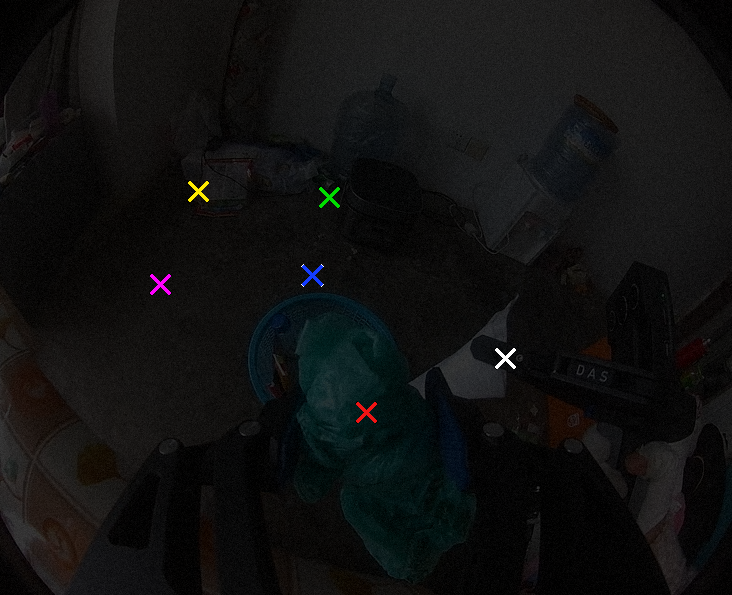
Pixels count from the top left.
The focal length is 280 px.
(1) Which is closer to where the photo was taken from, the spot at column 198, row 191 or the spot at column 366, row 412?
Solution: The spot at column 366, row 412
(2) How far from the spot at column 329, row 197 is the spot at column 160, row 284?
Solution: 669 millimeters
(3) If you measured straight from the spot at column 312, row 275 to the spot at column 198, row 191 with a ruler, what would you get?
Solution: 540 millimeters
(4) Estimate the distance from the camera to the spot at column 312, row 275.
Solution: 788 millimeters
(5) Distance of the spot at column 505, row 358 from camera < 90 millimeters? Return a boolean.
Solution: False
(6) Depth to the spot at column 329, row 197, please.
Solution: 996 millimeters
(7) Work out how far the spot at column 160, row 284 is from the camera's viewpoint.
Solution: 624 millimeters
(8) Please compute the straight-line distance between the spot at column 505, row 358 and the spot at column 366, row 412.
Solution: 139 millimeters
